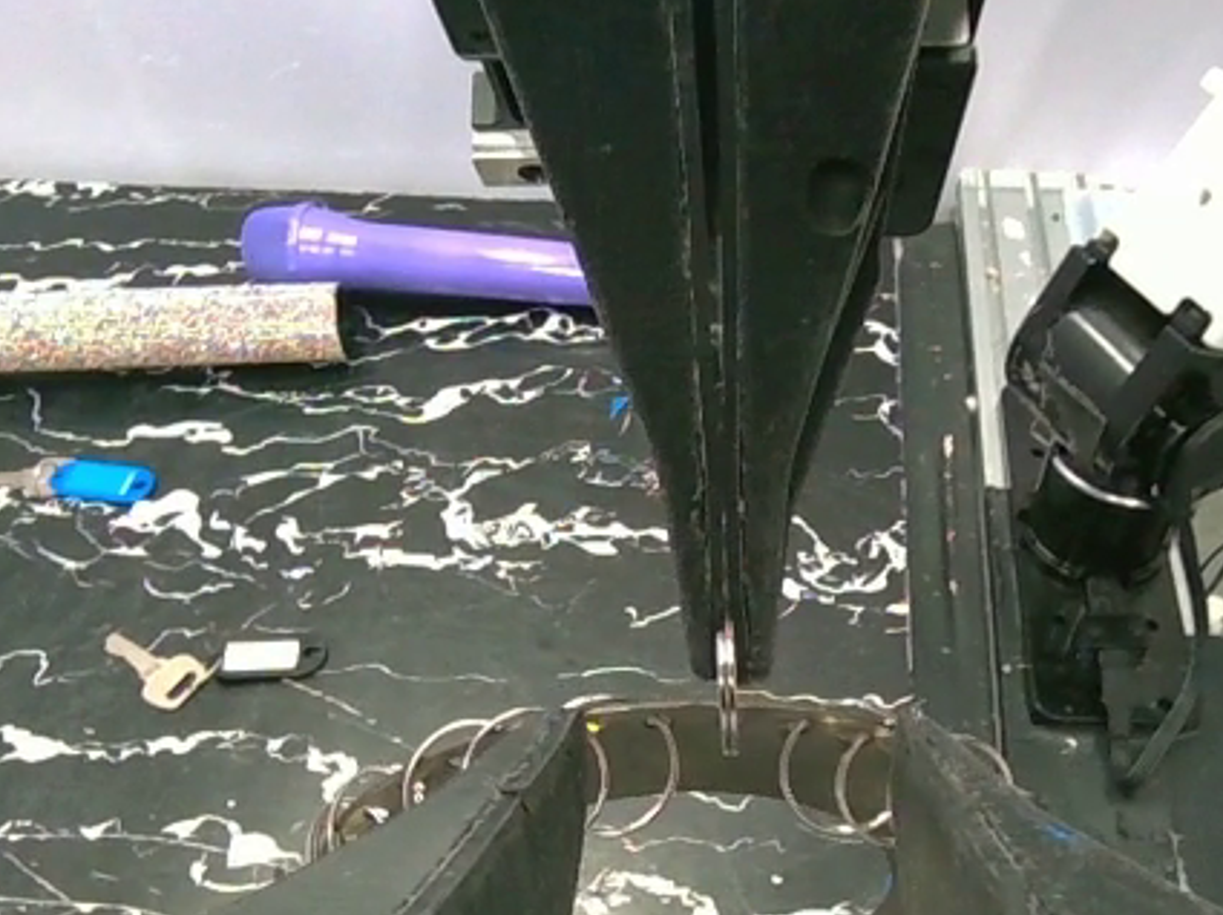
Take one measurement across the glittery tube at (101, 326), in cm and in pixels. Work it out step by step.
Actual span ≈ 4.4 cm
Opposite edges: (101, 282), (102, 372)
Span in the image = √((102 - 101)² + (372 - 282)²) = 90 px
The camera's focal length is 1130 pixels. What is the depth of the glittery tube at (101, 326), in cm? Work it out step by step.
Depth = focal length × actual span / span in the image = 1130 × 4.4 / 90 = 55.2 cm
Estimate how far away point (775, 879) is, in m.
0.424
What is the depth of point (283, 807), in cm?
43.8
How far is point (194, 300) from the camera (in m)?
0.562
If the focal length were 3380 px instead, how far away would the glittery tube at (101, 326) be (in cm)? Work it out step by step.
Depth = focal length × actual span / span in the image = 3380 × 4.4 / 90 = 165.2 cm
